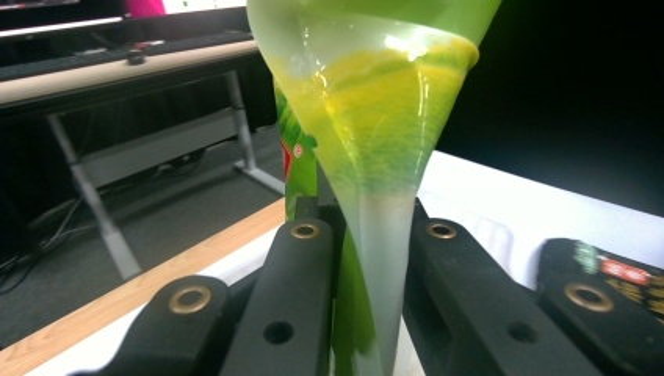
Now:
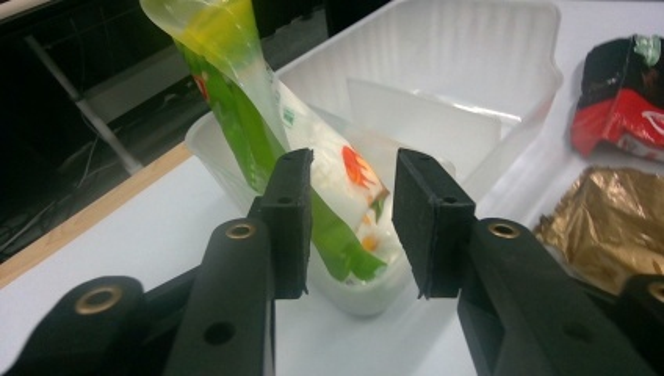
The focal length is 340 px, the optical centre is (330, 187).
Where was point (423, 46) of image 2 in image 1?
hidden
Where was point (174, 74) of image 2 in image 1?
[174, 151]
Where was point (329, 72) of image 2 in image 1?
hidden
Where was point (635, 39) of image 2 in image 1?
[578, 248]
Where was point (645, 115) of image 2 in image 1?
hidden
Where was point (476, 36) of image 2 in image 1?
hidden
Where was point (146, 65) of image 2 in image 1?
[150, 139]
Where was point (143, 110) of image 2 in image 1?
[135, 177]
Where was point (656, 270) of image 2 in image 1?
out of view
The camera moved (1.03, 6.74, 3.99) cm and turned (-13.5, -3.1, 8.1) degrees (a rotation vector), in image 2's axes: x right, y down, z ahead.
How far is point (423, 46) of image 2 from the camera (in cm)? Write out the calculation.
Match in image 1: hidden, so can't triangulate
Depth: about 30.9 cm
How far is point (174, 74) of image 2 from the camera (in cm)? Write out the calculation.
Match in image 1: (174, 151)
Lens distortion: small
With the camera's turn undone = (174, 151) rotated by (13.5, 3.1, -8.1) degrees = (180, 91)
Disparity in y = 91 - 74 = 17 px
Pixels from centre = 91 - 187 = -96 px
Depth = (focal length * move down - pixels from centre * move ahead) / disparity = (340 * 6.74 - (-96) * 3.99) / 17 = (2291.6 - (-383.04)) / 17 = 2674.64 / 17 = 157.3 cm
